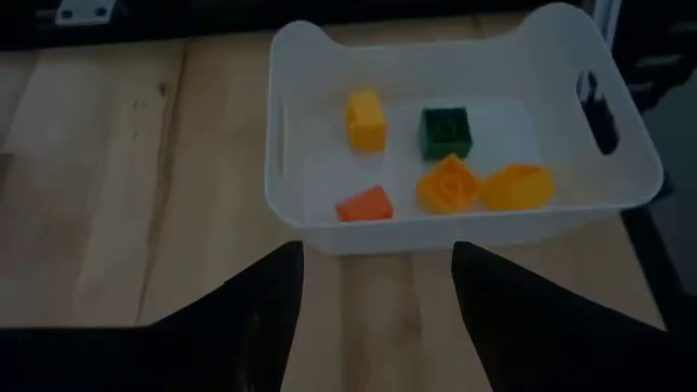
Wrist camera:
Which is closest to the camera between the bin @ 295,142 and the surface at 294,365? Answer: the surface at 294,365
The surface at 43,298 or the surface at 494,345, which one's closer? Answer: the surface at 494,345
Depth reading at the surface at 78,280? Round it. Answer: 24 cm
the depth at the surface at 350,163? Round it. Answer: 26 cm
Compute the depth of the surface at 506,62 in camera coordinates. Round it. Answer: 24 cm
